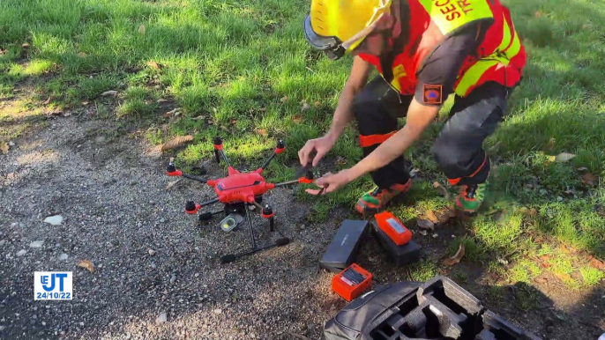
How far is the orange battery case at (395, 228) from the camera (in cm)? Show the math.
Endpoints: (377, 213), (407, 243)
Actual span ≈ 25.9 cm
Span in pixels = √((407 − 377)² + (243 − 213)²) = 42 px
Focal length ≈ 510 px
Depth = focal length × actual span / span in pixels = 510 × 25.9 / 42 = 314.5 cm
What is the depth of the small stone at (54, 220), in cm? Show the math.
Endpoints: (43, 220), (63, 220)
Actual span ≈ 12.7 cm
Span in pixels = 63 − 43 = 20 px
Depth = focal length × actual span / span in pixels = 510 × 12.7 / 20 = 323.9 cm
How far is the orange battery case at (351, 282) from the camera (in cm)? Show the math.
Endpoints: (335, 293), (368, 271)
Actual span ≈ 22.2 cm
Span in pixels = √((368 − 335)² + (293 − 271)²) = 40 px
Depth = focal length × actual span / span in pixels = 510 × 22.2 / 40 = 283.1 cm
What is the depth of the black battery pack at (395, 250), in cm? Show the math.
Endpoints: (372, 230), (420, 254)
Actual span ≈ 32.2 cm
Span in pixels = √((420 − 372)² + (254 − 230)²) = 54 px
Depth = focal length × actual span / span in pixels = 510 × 32.2 / 54 = 304.1 cm
